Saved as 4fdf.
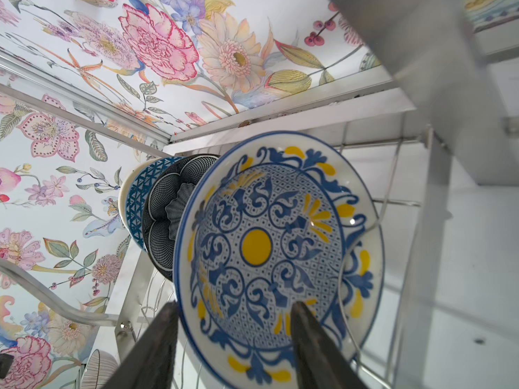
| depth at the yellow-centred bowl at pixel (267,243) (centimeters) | 14 |
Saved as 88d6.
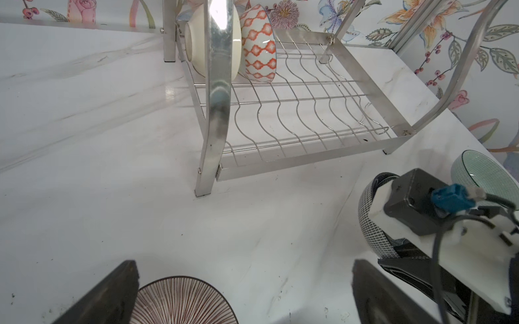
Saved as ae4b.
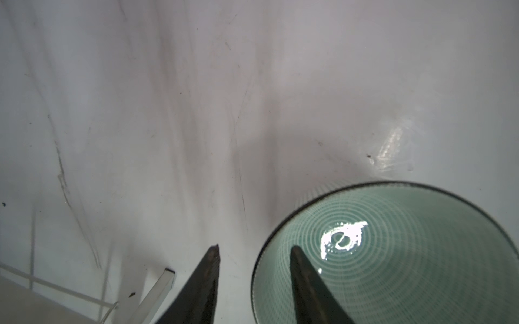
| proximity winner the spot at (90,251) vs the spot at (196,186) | spot at (196,186) |
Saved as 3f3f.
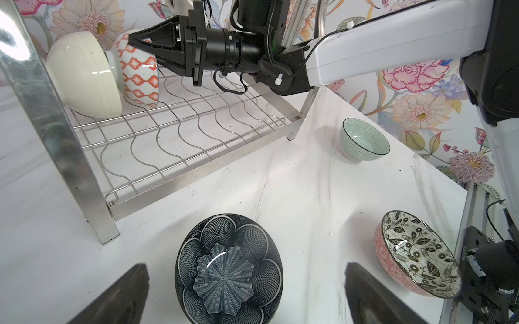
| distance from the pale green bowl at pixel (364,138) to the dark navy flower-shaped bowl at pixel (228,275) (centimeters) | 45 |
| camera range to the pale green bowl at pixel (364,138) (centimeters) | 53 |
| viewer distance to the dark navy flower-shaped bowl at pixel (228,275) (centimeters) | 25 |
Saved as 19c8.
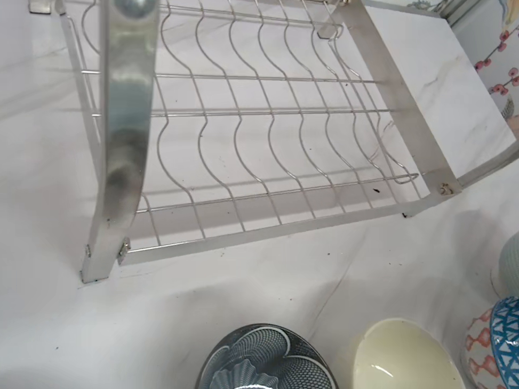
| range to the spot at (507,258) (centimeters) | 48 |
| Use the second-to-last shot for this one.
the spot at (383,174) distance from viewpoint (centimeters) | 51 |
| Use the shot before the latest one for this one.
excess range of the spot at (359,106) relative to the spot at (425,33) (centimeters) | 52 |
